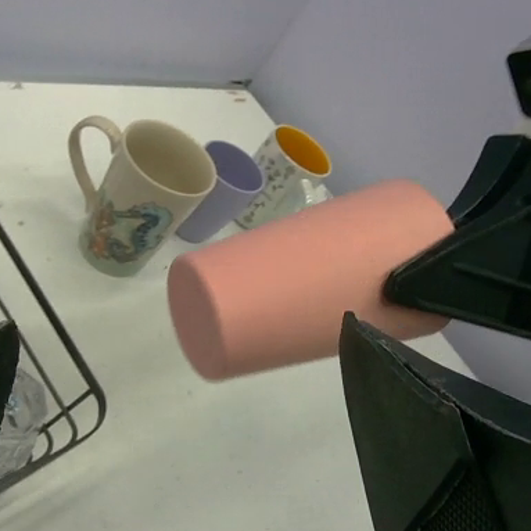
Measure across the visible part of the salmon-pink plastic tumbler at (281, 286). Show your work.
True size ~ 11.7 cm
Endpoints: (171, 311), (411, 257)
Apparent size = sqrt((411 - 171)**2 + (311 - 257)**2) = 246 px
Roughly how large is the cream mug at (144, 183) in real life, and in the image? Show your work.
True size ~ 12.5 cm
Endpoints: (138, 120), (152, 254)
Apparent size = sqrt((152 - 138)**2 + (254 - 120)**2) = 135 px
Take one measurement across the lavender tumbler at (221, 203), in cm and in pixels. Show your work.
True size ~ 10.5 cm
Endpoints: (210, 236), (241, 148)
Apparent size = sqrt((241 - 210)**2 + (236 - 148)**2) = 93 px
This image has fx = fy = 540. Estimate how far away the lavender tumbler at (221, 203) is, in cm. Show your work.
Distance from the camera = focal length * true size / apparent size = 540 * 10.5 / 93 = 61.0 cm
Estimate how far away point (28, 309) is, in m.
0.48
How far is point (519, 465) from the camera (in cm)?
6.6
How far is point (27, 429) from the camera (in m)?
0.32
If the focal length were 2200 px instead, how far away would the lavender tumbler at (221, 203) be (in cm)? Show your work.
Distance from the camera = focal length * true size / apparent size = 2200 * 10.5 / 93 = 248.4 cm
